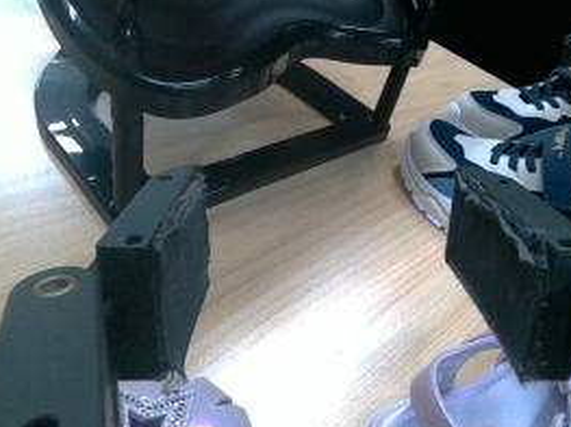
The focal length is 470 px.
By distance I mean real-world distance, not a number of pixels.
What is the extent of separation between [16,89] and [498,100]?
413 millimetres

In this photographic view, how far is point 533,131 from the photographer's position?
421 mm

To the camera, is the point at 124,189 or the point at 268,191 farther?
the point at 268,191

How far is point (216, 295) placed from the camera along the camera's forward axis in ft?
0.879

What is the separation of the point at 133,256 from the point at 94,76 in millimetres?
173

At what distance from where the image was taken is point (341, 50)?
1.024ft

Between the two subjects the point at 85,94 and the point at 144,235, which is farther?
the point at 85,94

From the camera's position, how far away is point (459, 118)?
1.426ft

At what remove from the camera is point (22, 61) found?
0.398 metres

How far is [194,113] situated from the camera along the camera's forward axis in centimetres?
23.9

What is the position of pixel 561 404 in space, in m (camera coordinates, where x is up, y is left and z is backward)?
(-0.097, -0.140, -0.234)

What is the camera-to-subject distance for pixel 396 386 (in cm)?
25.0

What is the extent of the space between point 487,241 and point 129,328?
6.9 centimetres

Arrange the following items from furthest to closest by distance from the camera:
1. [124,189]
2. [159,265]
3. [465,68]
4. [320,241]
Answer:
[465,68] > [320,241] > [124,189] > [159,265]

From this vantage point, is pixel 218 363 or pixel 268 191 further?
pixel 268 191

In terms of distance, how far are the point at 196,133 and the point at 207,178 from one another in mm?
71

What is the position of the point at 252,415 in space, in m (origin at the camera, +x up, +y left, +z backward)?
(-0.095, 0.015, -0.223)

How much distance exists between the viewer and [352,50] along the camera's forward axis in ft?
1.036

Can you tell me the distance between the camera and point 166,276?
0.082 meters

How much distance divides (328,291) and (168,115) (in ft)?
0.455

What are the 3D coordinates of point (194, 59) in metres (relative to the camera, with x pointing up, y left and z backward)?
(0.079, 0.047, -0.243)

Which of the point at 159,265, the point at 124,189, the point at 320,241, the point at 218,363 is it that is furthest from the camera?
the point at 320,241

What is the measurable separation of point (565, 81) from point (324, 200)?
266 mm
